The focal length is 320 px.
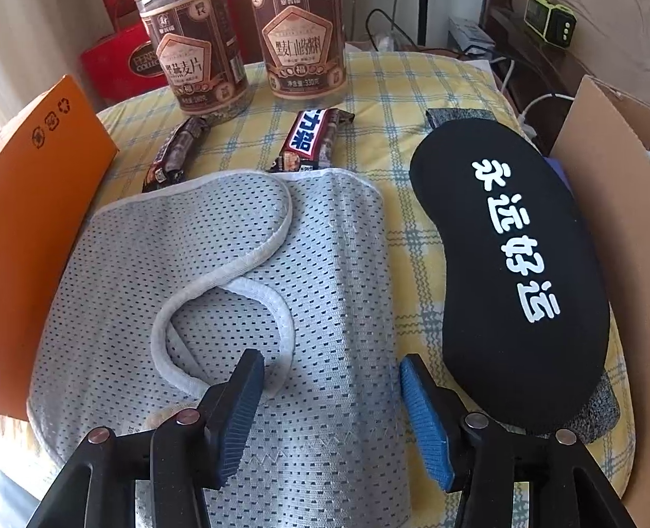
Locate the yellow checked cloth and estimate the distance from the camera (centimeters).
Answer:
[390, 109], 22.3 centimeters

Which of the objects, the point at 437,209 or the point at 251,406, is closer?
the point at 251,406

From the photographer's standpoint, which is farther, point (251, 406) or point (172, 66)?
point (172, 66)

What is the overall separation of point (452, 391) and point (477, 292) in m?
0.06

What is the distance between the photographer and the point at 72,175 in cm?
17.8

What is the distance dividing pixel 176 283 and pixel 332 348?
8.8 centimetres

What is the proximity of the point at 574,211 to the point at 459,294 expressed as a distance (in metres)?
0.09

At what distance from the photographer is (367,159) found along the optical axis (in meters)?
0.19

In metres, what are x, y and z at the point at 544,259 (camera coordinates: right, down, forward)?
(0.109, -0.003, 0.130)

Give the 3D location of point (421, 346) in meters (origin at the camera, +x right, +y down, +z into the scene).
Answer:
(0.043, 0.036, 0.132)

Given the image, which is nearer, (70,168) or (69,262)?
(69,262)

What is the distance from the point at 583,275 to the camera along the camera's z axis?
0.389ft

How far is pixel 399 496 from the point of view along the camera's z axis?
90 mm

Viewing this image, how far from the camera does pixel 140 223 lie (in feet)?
0.55

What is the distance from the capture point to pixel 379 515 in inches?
3.30

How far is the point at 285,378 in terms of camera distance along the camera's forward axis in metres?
0.11

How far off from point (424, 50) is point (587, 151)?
0.51 metres

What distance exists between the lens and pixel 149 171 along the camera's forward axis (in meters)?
0.19
